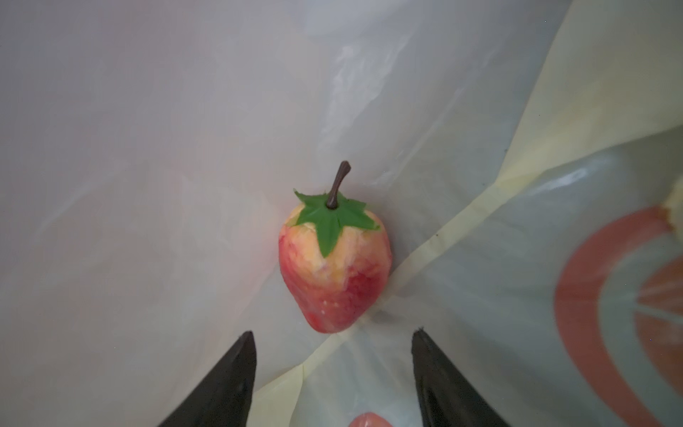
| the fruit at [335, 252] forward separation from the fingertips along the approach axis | 0.007 m |
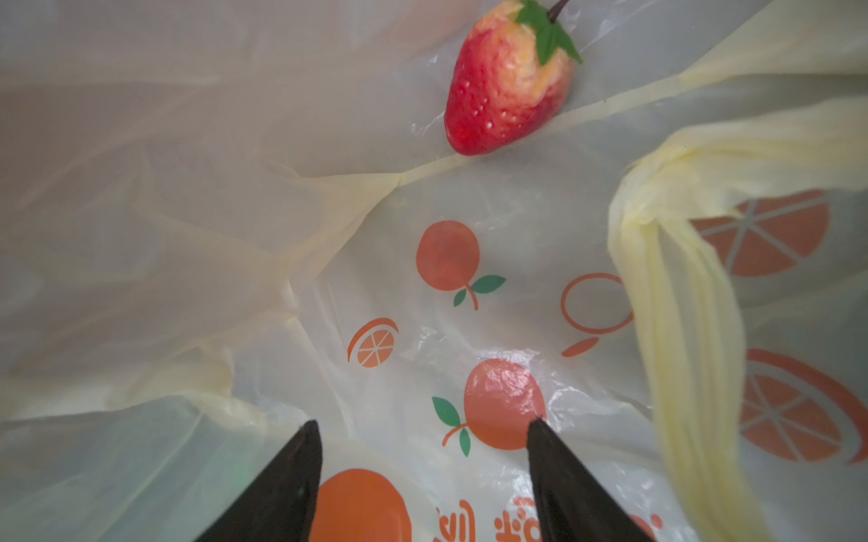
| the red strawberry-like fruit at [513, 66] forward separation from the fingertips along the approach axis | 0.095 m |
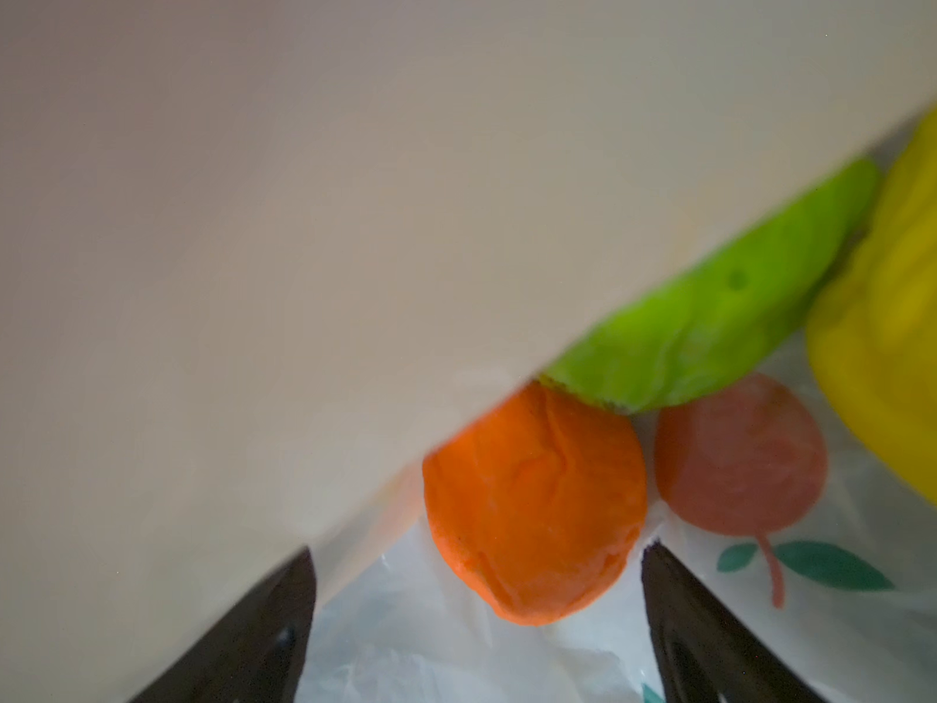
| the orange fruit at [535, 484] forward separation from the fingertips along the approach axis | 0.012 m |
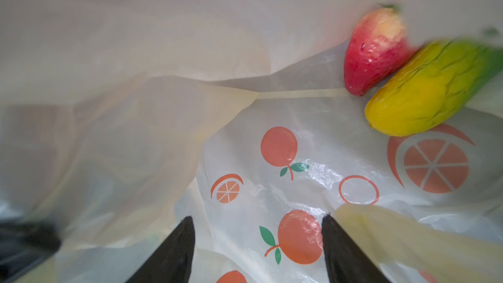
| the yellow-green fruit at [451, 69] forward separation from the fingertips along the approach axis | 0.071 m |
